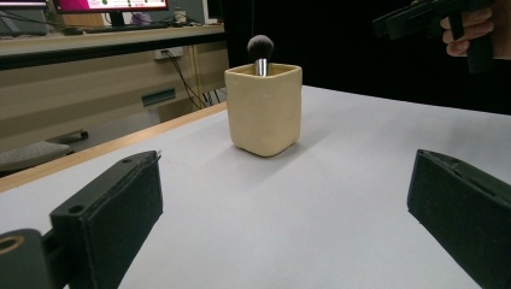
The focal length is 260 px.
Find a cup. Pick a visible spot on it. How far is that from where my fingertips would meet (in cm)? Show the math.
Where the fingertips would meet: at (278, 161), depth ≈ 11.4 cm
Cup: at (263, 108), depth ≈ 31.9 cm
Ahead = object depth − fingertip depth = 31.9 − 11.4 = 20.5 cm
Right of the fingertips ≈ -0.1 cm
Down from the fingertips ≈ -5.1 cm
Straight-line distance = √(ahead² + right² + down²) = √(20.5² + (-0.1)² + (-5.1)²) = 21.1 cm
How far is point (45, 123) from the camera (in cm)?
118.9
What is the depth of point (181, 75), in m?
1.571
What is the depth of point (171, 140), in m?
0.424
